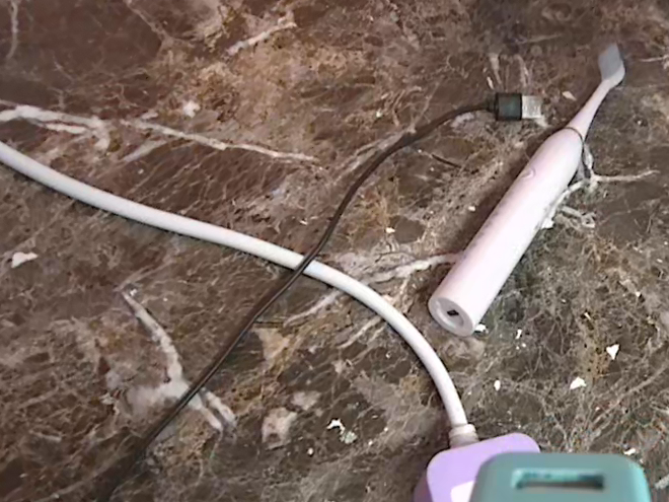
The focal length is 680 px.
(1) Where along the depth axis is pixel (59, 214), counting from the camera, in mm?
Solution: 351
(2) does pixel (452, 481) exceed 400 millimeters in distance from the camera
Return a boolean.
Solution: False
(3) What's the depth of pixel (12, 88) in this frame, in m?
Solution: 0.386
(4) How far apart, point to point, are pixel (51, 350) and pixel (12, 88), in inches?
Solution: 5.1
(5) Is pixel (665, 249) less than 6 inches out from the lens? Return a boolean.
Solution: False
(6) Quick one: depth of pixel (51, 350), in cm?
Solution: 31.7
